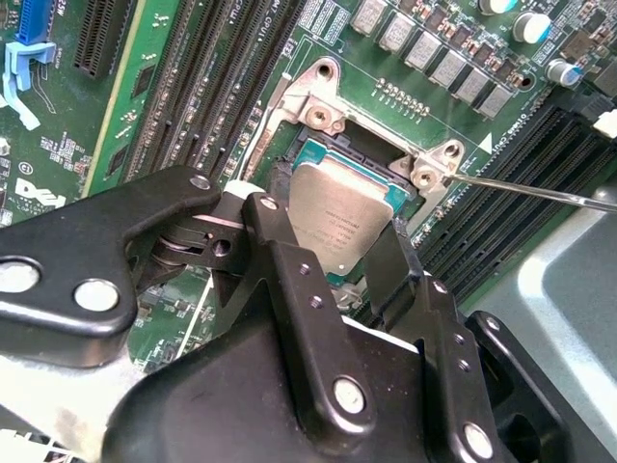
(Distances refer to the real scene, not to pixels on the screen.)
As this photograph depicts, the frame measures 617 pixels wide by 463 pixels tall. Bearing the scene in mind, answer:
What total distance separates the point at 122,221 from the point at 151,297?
0.383 ft

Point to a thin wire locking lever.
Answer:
[540,191]

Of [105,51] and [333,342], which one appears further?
[105,51]

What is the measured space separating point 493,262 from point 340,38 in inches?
4.55

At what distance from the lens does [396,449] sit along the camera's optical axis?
0.214 ft

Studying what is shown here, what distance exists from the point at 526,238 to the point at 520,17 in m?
0.088

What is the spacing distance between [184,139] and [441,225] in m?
0.108

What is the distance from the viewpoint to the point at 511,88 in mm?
130

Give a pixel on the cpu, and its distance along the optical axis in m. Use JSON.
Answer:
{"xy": [343, 217], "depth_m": 0.148}

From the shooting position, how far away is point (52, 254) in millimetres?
63

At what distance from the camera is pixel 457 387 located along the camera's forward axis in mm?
77

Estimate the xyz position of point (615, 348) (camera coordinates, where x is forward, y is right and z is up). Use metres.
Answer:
(0.130, 0.106, -0.041)

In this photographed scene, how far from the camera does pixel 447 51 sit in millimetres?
120

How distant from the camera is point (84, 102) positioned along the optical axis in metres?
0.133

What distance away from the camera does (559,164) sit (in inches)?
5.72

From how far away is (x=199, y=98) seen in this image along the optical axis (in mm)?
129

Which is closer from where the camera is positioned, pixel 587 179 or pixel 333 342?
pixel 333 342

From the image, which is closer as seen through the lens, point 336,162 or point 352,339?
point 352,339

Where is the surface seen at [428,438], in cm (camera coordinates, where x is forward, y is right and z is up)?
(7.0, 2.2, -3.9)
